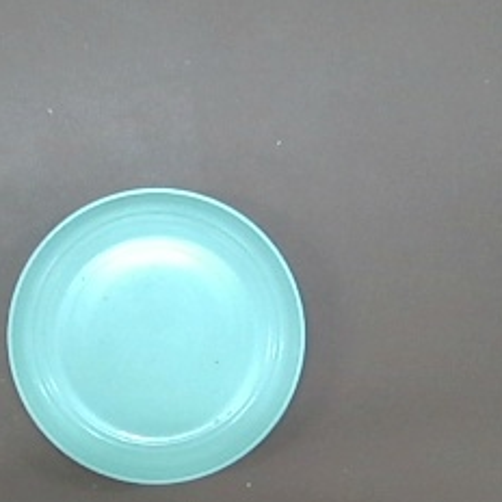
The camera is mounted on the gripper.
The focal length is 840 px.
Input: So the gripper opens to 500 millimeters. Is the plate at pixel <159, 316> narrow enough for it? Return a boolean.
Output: true
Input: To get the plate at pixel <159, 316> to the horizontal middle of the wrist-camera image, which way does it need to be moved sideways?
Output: right
